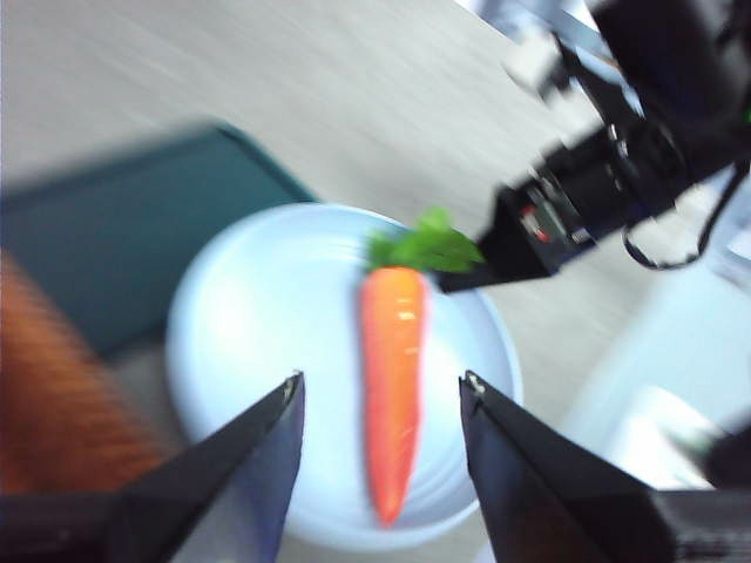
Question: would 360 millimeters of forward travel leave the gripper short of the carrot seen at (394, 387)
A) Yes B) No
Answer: B) No

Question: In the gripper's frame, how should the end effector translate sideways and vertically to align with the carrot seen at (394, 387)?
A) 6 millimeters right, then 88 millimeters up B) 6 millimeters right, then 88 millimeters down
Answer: B) 6 millimeters right, then 88 millimeters down

